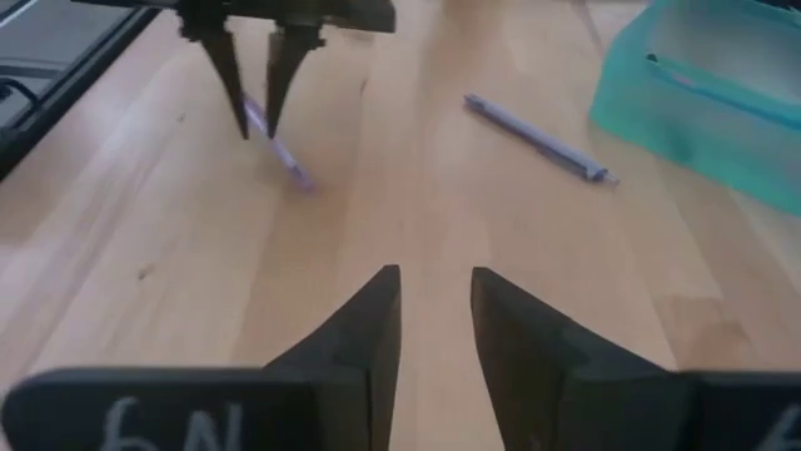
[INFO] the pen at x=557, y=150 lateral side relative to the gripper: right
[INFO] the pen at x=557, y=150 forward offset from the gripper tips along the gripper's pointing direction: 219 millimeters
